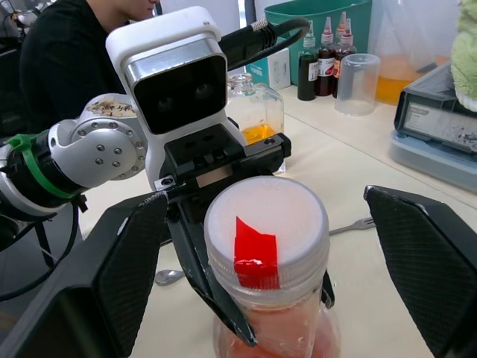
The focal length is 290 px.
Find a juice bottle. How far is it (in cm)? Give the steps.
Position in the image: (265, 224)
Edges: (213, 274), (326, 264)
Span in the image = sqrt((326 - 213)**2 + (274 - 264)**2) = 113 px
Physical span ~ 3.4 cm
Distance = focal length * physical span / span in the image = 290 * 3.4 / 113 = 8.7 cm
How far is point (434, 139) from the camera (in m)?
0.371
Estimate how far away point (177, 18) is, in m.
0.122
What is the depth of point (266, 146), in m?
0.154
